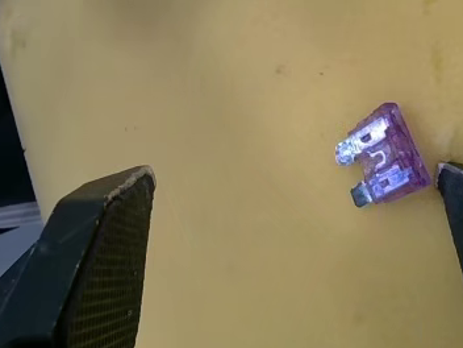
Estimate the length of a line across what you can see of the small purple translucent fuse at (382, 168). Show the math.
True size ≈ 1.8 cm
Opposite edges: (361, 121), (397, 199)
Apparent size = √((397 − 361)² + (199 − 121)²) = 86 px
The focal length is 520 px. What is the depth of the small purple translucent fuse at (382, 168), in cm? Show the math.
Depth = focal length × true size / apparent size = 520 × 1.8 / 86 = 10.9 cm
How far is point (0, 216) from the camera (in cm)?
73.8
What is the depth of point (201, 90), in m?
0.155
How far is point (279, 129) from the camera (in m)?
0.131
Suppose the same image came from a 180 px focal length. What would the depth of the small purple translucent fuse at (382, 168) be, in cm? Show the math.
Depth = focal length × true size / apparent size = 180 × 1.8 / 86 = 3.8 cm
